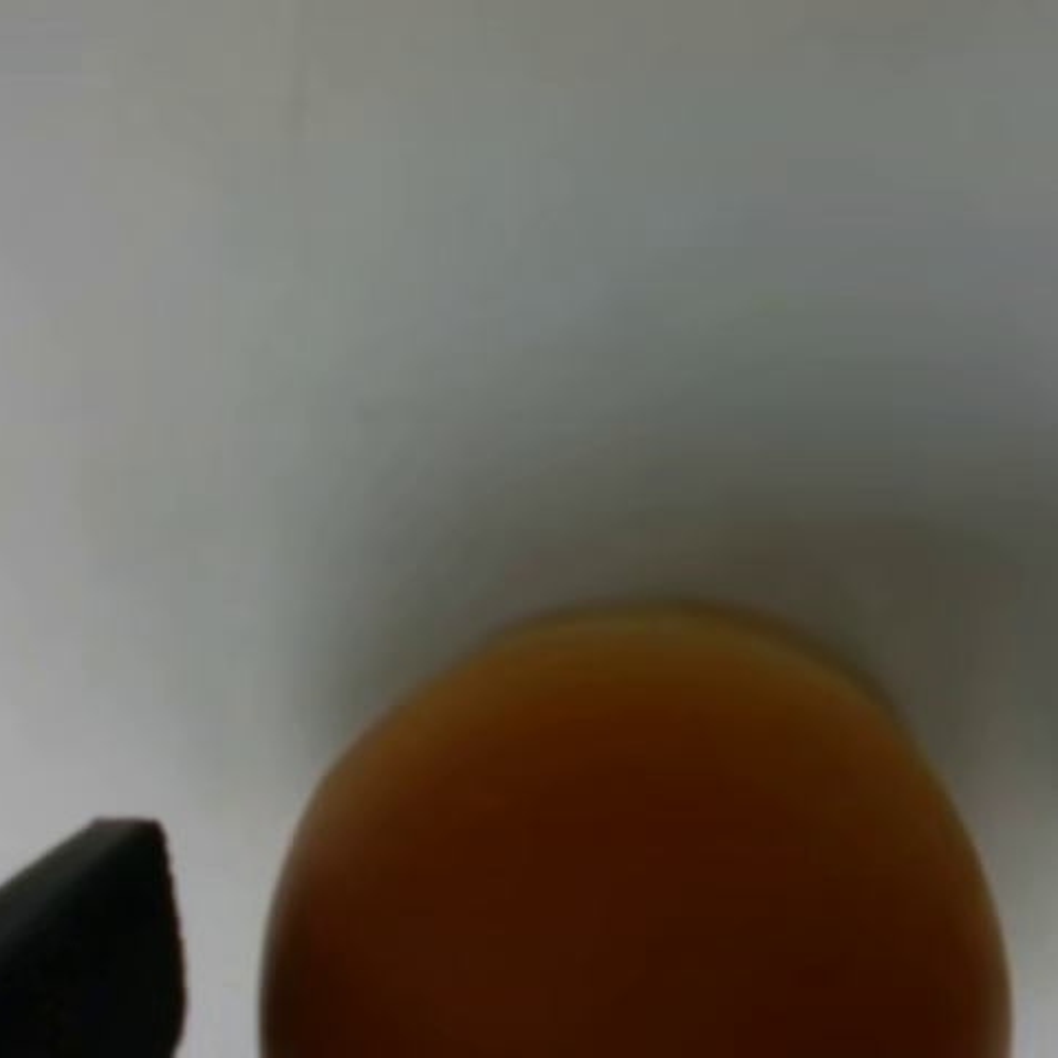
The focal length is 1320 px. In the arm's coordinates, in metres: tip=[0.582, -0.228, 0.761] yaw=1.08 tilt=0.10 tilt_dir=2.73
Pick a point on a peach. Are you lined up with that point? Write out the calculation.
Peach: pixel (635, 851)
Spot straight below the gripper: (693, 880)
Gap right in the image ≈ -0.005 m
Gap up in the image ≈ 0.007 m
Image right, in the arm's axes = (cos(yaw), sin(yaw)) = (cos(1.08), sin(1.08)) = (0.471, 0.882)
Image up, in the arm's axes = (-sin(yaw), cos(yaw)) = (-0.882, 0.471)
Move = gap right × image right + gap up × image up = -0.005 × (0.471, 0.882) + 0.007 × (-0.882, 0.471) = (-0.009, -0.001) m
New position = tip + move = (0.582, -0.228) + (-0.009, -0.001) = (0.573, -0.229) m
Distance to move = √((-0.009)² + (-0.001)²) = 0.009 m
Lined up (within 0.02 m)? 0.009 < 0.02, so yes
